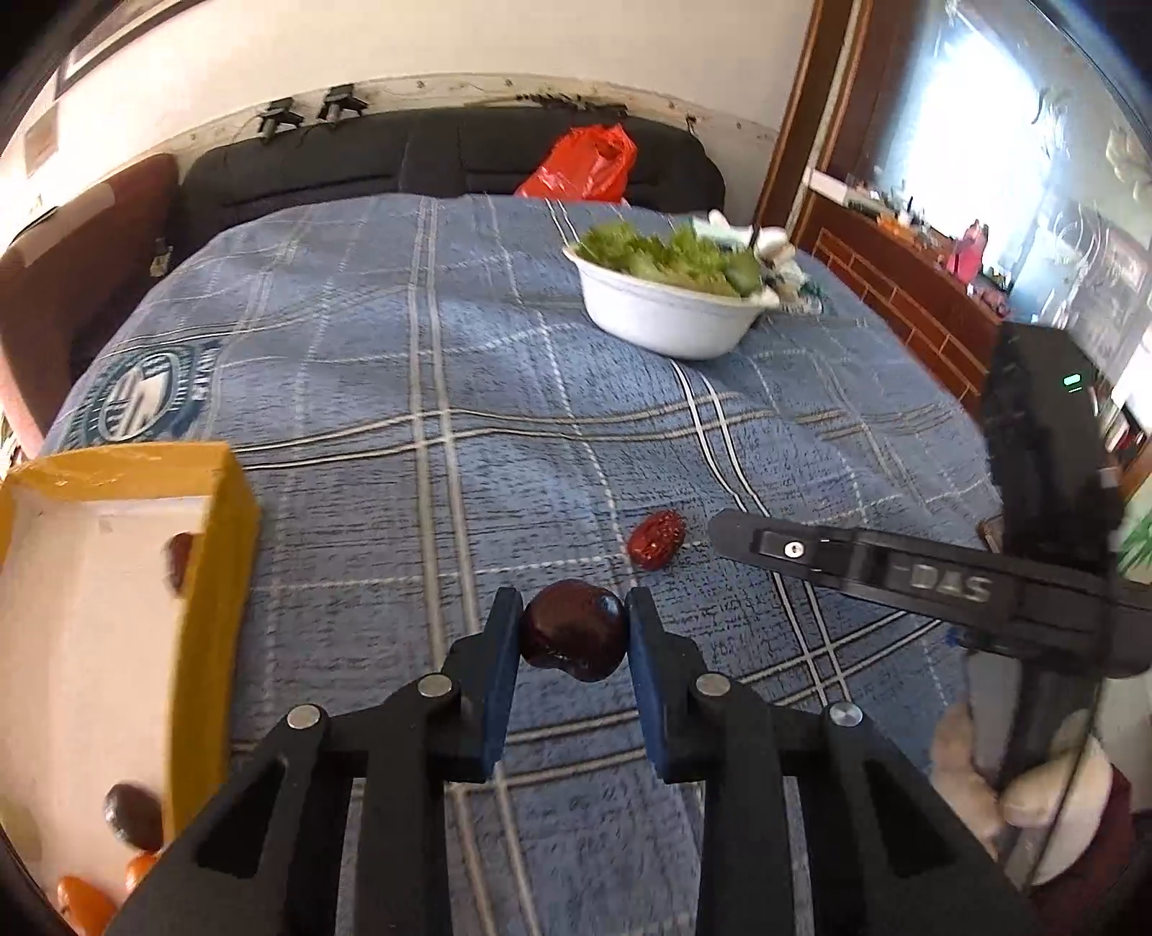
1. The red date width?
0.021 m
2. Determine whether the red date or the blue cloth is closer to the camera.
the red date
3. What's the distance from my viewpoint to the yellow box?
0.125 m
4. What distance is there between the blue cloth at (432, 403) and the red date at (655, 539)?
0.133 m
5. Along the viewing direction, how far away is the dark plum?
0.106 m
